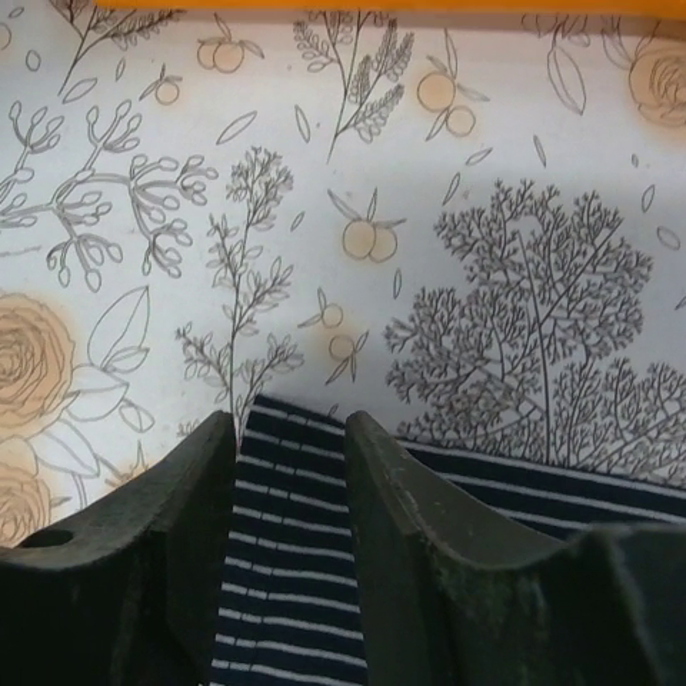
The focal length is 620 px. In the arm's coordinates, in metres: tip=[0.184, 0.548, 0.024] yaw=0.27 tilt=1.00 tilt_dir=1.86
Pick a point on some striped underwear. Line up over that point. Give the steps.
Striped underwear: at (286, 573)
Spot straight below the gripper: (291, 426)
Error right in the picture ≈ -0.001 m
Error up in the picture ≈ -0.038 m
Picture right, in the arm's axes = (cos(yaw), sin(yaw)) = (cos(0.27), sin(0.27)) = (0.964, 0.267)
Picture up, in the arm's axes = (-sin(yaw), cos(yaw)) = (-0.267, 0.964)
Move = error right × picture right + error up × picture up = -0.001 × (0.964, 0.267) + (-0.038) × (-0.267, 0.964) = (0.009, -0.037) m
Target = tip + move = (0.184, 0.548) + (0.009, -0.037) = (0.193, 0.511) m
Distance to move = √(0.009² + (-0.037)²) = 0.038 m
Lined up already (within 0.02 m)? 0.038 ≥ 0.02, so no
